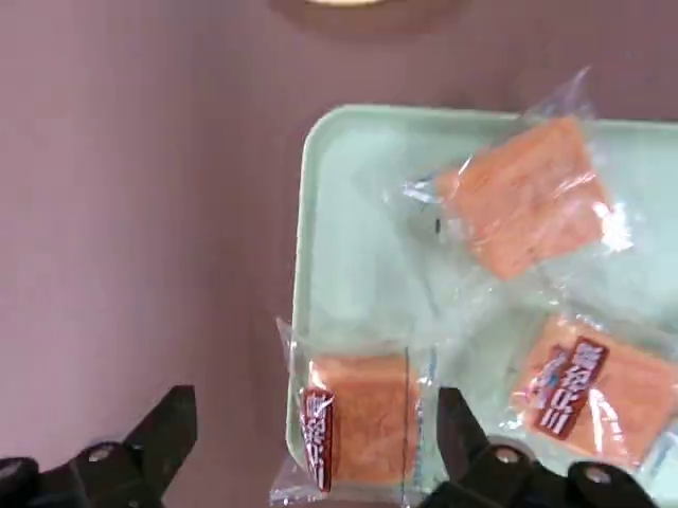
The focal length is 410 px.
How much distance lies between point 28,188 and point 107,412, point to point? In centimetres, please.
18.1 centimetres.

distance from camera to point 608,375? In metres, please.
0.238 metres.

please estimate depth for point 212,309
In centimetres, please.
30.3 centimetres.

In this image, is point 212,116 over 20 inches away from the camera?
No.

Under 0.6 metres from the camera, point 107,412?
Yes.

